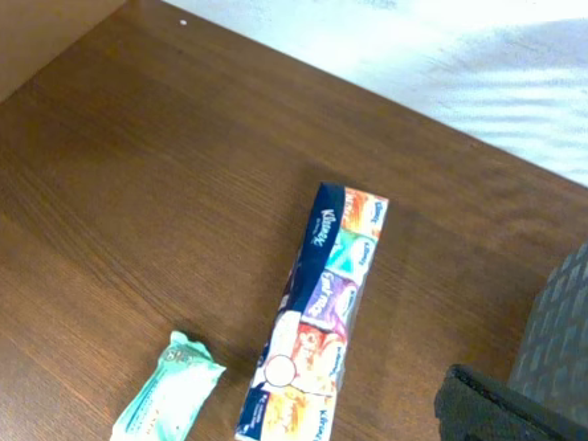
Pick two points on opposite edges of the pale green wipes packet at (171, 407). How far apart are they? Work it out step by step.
Physical size ≈ 5.7 cm
Opposite edges: (140, 391), (195, 420)
Size in the image = √((195 − 140)² + (420 − 391)²) = 62 px
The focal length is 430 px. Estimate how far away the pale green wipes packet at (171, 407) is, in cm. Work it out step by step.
Distance = focal length × physical size / size in the image = 430 × 5.7 / 62 = 39.5 cm
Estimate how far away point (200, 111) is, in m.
0.58
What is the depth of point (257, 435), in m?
0.35
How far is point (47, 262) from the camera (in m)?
0.48
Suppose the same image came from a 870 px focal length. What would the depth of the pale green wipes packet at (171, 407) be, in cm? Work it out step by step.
Distance = focal length × physical size / size in the image = 870 × 5.7 / 62 = 80.0 cm
